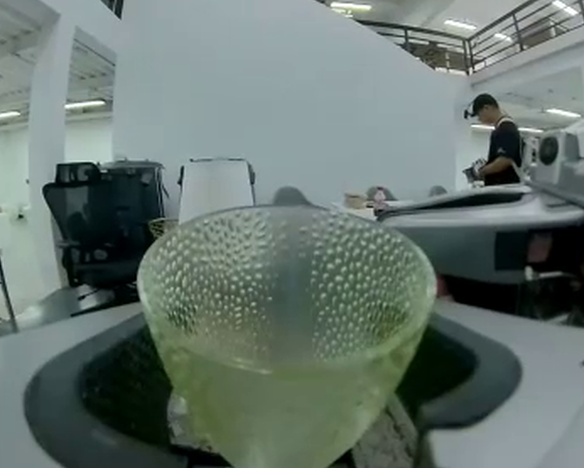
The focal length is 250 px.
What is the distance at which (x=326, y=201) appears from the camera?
2685 mm

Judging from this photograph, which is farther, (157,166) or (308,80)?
(308,80)

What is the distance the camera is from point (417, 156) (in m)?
2.705

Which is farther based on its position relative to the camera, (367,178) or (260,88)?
(367,178)

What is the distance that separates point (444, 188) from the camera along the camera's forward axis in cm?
282.3

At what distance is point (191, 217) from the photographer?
385 millimetres

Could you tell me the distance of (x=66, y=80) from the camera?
144.8 cm

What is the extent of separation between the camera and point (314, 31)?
86.94 inches

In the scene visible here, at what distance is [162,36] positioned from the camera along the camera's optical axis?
203.6 centimetres

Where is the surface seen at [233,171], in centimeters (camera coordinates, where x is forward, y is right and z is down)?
(39.8, -9.5, -10.0)

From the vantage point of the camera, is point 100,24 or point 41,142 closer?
point 41,142

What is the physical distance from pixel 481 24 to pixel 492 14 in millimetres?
618

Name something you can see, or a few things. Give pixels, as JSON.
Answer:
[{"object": "cup", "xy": [284, 328]}]

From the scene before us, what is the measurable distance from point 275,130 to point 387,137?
1.248 metres

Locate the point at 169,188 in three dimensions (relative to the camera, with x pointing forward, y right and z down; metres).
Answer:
(2.450, -1.273, -0.441)

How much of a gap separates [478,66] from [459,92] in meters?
1.311

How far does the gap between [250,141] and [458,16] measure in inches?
303.70

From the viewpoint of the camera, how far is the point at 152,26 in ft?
6.517
